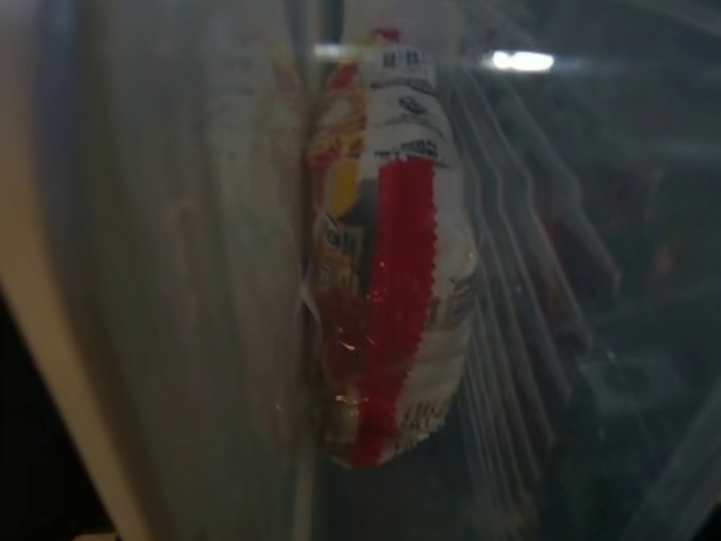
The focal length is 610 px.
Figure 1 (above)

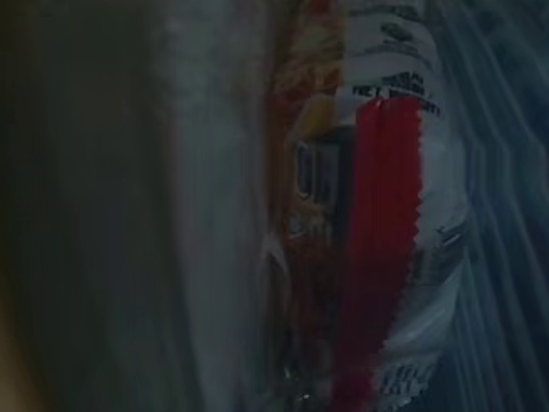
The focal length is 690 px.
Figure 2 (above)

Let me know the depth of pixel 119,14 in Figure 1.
14.4 cm
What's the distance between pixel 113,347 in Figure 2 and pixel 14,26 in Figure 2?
6.7 cm
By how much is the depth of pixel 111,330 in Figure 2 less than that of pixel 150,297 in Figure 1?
3.1 cm
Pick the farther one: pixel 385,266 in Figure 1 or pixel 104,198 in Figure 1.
pixel 104,198 in Figure 1
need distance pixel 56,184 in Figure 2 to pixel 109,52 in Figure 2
3.3 cm
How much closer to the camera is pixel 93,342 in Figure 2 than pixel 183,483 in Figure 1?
2.1 cm
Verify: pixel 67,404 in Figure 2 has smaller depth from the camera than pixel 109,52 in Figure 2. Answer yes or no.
yes
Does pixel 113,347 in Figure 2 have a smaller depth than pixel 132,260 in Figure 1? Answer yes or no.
yes
